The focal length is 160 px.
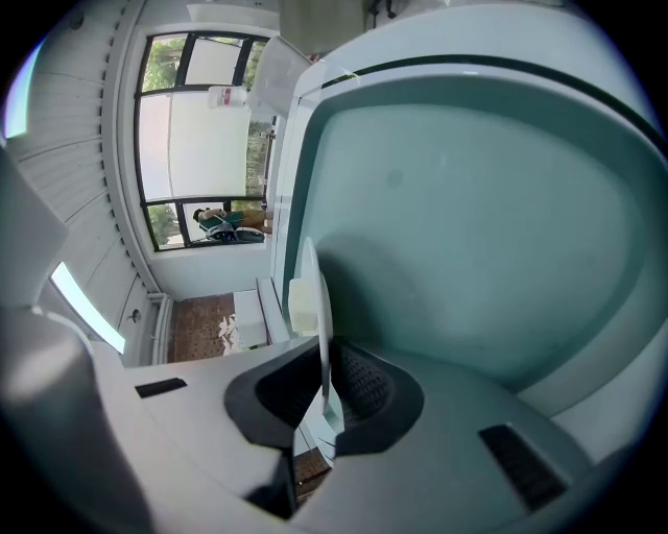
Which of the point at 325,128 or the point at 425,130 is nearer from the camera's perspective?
the point at 425,130

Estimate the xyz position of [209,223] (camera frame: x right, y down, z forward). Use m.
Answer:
(-1.695, -0.557, 1.841)

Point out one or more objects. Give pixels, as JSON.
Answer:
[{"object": "food", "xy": [302, 305]}]

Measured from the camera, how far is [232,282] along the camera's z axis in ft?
10.505

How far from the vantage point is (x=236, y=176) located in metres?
2.193

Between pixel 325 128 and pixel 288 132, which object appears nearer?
pixel 325 128

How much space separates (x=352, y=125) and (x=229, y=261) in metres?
3.442

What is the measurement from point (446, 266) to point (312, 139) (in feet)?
0.562

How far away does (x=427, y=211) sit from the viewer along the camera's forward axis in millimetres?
72

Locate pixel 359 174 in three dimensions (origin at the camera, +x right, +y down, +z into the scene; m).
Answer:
(0.021, -0.067, 0.108)

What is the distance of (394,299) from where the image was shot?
0.097 meters

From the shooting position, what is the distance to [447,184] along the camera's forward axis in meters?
0.060

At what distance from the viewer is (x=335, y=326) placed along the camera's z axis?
0.540ft

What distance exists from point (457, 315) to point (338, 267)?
10.3 centimetres

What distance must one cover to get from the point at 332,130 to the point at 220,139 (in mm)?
2877

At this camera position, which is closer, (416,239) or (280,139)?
(416,239)

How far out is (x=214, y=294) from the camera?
3.149 metres

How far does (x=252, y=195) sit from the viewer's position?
2532 mm
